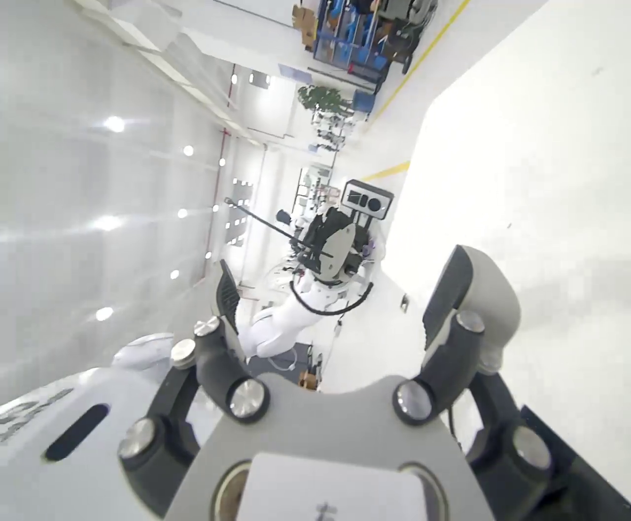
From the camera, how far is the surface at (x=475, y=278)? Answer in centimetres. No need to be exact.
8 cm, roughly.

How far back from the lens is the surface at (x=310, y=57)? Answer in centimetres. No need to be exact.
Maybe 453 cm.

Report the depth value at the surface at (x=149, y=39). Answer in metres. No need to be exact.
3.65 m or so.

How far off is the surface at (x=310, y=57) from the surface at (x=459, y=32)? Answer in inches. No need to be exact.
Somewhere around 140 in.

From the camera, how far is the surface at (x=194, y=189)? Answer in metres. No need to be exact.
Around 6.31 m.

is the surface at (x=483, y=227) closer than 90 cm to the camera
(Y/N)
Y

